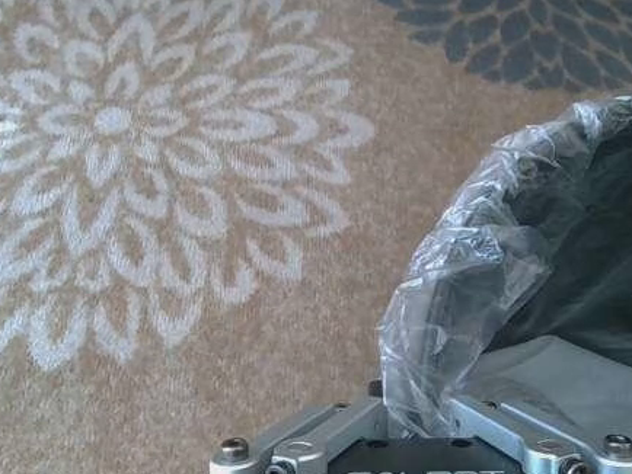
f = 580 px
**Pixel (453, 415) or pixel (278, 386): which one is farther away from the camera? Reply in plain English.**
Of pixel (453, 415) and pixel (278, 386), the one farther from the camera is pixel (278, 386).

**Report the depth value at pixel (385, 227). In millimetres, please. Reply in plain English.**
In camera coordinates, pixel (385, 227) has a depth of 475 millimetres.

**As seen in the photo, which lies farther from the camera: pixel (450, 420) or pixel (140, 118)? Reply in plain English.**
From the camera's viewpoint, the farther of pixel (450, 420) and pixel (140, 118) is pixel (140, 118).

